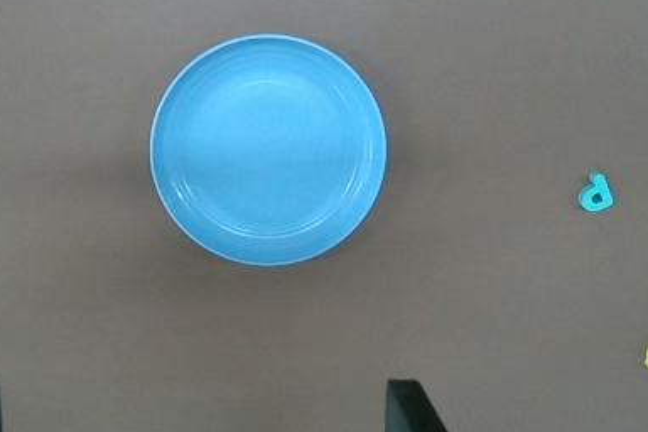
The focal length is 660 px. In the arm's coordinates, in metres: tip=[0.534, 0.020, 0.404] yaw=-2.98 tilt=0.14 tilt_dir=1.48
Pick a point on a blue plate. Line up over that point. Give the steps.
Blue plate: at (267, 147)
Where the gripper would land: (241, 113)
Offset right in the image ≈ 0.023 m
Offset up in the image ≈ -0.029 m
Image right, in the arm's axes = (cos(yaw), sin(yaw)) = (cos(-2.98), sin(-2.98)) = (-0.987, -0.161)
Image up, in the arm's axes = (-sin(yaw), cos(yaw)) = (0.161, -0.987)
Move = offset right · image right + offset up · image up = 0.023 · (-0.987, -0.161) + (-0.029) · (0.161, -0.987) = (-0.027, 0.025) m
Goal = tip + move = (0.534, 0.020) + (-0.027, 0.025) = (0.507, 0.045) m
Distance to move = √((-0.027)² + 0.025²) = 0.037 m
Already lined up (within 0.02 m)? 0.037 ≥ 0.02, so no
